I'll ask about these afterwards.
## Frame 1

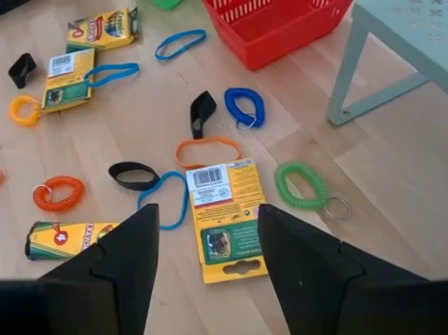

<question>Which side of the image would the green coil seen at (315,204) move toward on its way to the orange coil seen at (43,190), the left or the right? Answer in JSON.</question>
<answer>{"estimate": "left"}</answer>
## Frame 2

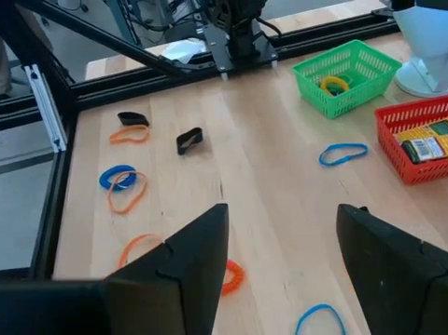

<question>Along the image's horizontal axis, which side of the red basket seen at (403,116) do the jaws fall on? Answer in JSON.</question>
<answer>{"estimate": "left"}</answer>
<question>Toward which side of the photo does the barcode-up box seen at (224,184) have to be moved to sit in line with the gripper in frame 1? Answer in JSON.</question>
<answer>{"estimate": "left"}</answer>
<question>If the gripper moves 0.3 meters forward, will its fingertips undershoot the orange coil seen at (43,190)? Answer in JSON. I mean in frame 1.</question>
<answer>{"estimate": false}</answer>
